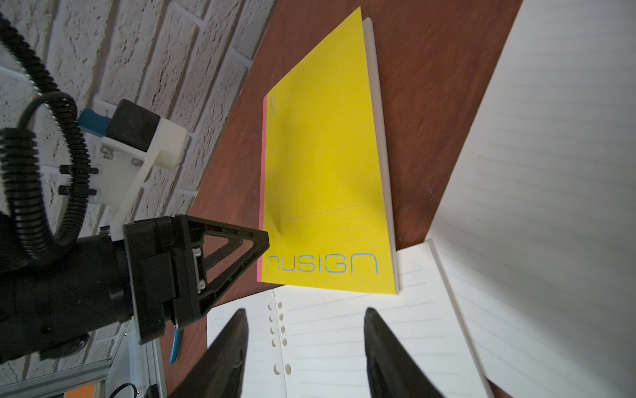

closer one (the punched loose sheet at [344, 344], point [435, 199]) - point [435, 199]
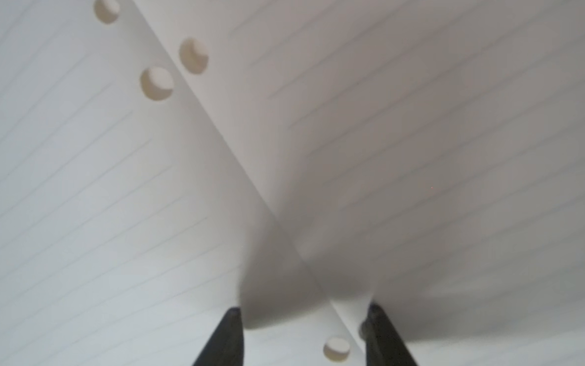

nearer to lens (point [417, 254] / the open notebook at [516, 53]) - the open notebook at [516, 53]
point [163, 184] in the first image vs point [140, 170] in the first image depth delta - 26.3 centimeters
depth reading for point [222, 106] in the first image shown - 43.0 centimeters
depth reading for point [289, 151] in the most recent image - 8.4 centimeters
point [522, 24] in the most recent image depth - 6.3 centimeters
